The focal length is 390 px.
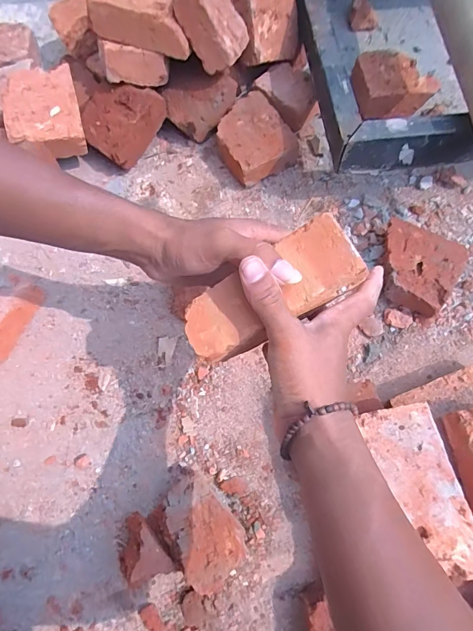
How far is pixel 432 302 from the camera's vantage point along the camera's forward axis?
0.508 metres

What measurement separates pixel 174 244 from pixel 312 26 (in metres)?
0.485

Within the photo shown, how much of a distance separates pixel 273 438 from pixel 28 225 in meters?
0.372

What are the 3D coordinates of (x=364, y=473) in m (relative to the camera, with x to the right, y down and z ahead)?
(0.074, 0.091, 0.227)

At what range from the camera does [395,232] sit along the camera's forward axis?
554 mm

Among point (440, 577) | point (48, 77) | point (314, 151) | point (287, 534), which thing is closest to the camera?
point (440, 577)

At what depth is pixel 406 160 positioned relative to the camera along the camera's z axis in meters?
0.540

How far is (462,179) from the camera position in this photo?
62.8 cm

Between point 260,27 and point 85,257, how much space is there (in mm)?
441

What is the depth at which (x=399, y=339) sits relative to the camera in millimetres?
546

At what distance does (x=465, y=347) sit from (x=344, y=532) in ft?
1.408

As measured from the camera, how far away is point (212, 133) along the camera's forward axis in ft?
2.155

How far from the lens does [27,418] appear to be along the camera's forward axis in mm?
519

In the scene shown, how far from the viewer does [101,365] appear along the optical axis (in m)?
0.544

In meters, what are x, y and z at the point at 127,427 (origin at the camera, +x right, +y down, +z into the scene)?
(-0.143, 0.146, 0.515)

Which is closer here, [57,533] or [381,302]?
[57,533]

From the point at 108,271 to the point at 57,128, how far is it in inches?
8.50

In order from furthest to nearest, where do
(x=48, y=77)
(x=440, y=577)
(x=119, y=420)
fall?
(x=48, y=77)
(x=119, y=420)
(x=440, y=577)

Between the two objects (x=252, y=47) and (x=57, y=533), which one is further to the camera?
(x=252, y=47)

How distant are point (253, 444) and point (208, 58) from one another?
543mm

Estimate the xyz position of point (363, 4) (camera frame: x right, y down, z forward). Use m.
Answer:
(0.237, -0.580, 0.734)

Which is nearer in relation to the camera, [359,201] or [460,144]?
[460,144]

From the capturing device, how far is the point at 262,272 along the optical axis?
26.2 centimetres
